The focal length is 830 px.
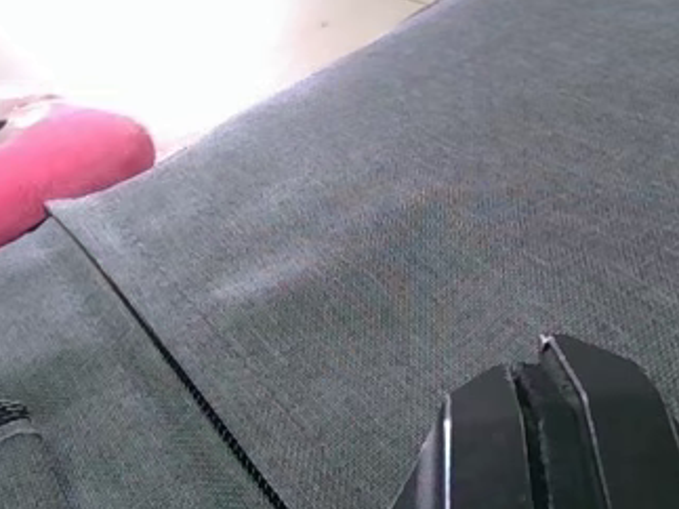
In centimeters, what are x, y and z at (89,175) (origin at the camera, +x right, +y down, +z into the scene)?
(-7.0, -2.2, 24.7)

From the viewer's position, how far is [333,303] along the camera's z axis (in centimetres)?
13.9

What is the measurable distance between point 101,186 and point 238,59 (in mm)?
160

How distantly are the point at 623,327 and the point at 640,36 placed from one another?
108mm

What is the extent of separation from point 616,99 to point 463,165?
0.039m

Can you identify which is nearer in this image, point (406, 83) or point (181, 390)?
point (181, 390)

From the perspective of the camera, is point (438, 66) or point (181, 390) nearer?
point (181, 390)

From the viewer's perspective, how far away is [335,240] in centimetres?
15.6

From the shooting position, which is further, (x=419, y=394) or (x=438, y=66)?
(x=438, y=66)

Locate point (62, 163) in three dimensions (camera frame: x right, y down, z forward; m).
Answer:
(-0.078, -0.025, 0.251)

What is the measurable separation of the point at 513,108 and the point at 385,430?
9.6cm

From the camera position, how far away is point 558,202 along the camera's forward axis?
14.7 centimetres

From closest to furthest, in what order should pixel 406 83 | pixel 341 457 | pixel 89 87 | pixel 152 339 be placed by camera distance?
pixel 341 457 < pixel 152 339 < pixel 406 83 < pixel 89 87

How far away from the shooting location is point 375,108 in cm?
20.3

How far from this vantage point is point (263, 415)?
0.399 feet

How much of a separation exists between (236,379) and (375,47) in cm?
14.9

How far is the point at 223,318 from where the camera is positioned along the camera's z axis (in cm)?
14.6

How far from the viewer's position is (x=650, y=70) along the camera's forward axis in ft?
0.596

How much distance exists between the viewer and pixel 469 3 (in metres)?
0.252

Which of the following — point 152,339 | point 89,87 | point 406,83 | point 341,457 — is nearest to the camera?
point 341,457

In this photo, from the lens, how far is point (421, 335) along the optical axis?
12.7cm

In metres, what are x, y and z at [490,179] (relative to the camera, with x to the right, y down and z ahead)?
(0.029, -0.014, 0.159)

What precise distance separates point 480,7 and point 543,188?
0.109 m
